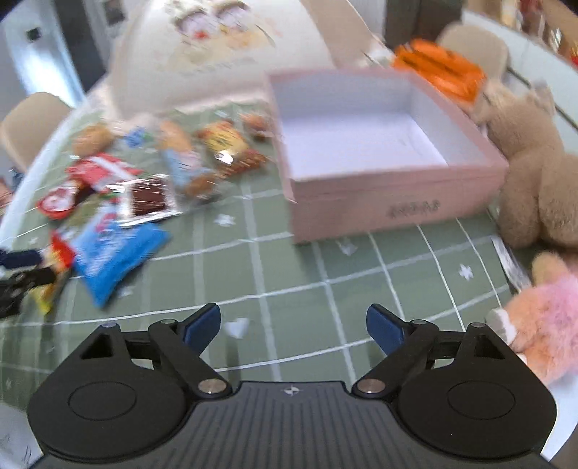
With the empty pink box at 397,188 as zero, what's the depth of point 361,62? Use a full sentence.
Seen from the camera, point 361,62 lies further off than the empty pink box at 397,188 by about 28.1 cm.

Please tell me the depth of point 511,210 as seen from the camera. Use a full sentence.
In camera coordinates, point 511,210 has a depth of 18.6 cm.

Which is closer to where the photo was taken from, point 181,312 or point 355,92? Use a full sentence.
Between point 181,312 and point 355,92, the lens is nearest to point 181,312.

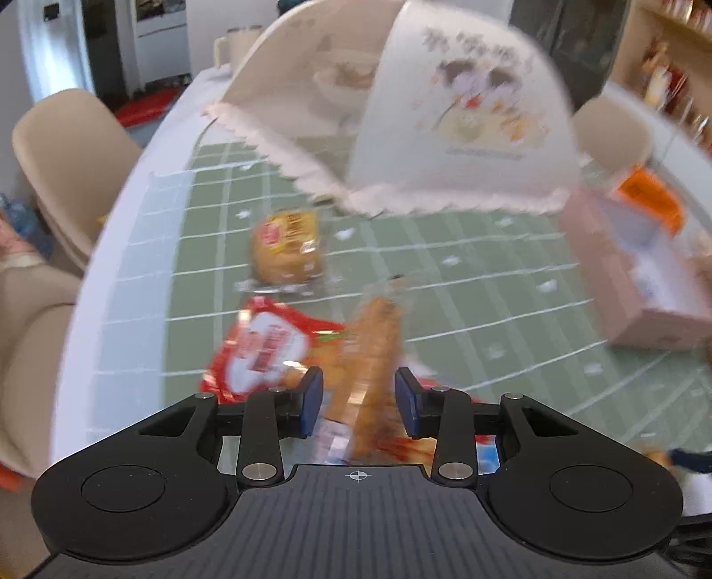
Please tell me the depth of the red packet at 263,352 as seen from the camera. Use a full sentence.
In camera coordinates, the red packet at 263,352 has a depth of 22.1 cm.

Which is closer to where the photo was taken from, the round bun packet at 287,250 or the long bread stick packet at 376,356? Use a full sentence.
Between the round bun packet at 287,250 and the long bread stick packet at 376,356, the lens is nearest to the long bread stick packet.

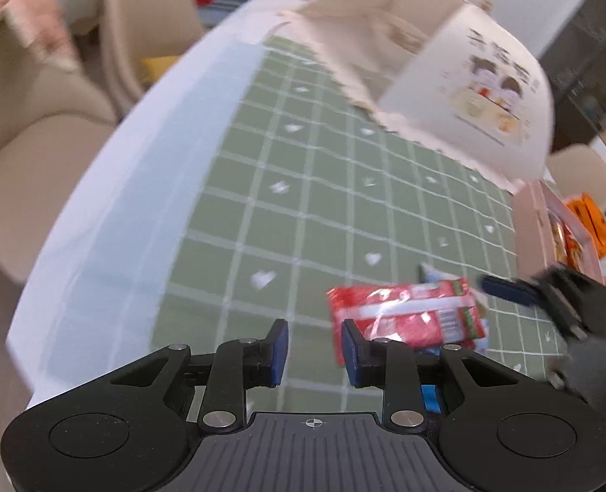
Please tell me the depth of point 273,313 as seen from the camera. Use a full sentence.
In camera coordinates, point 273,313 has a depth of 23.3 cm.

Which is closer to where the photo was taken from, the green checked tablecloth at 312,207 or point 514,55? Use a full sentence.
Between the green checked tablecloth at 312,207 and point 514,55, the lens is nearest to the green checked tablecloth at 312,207.

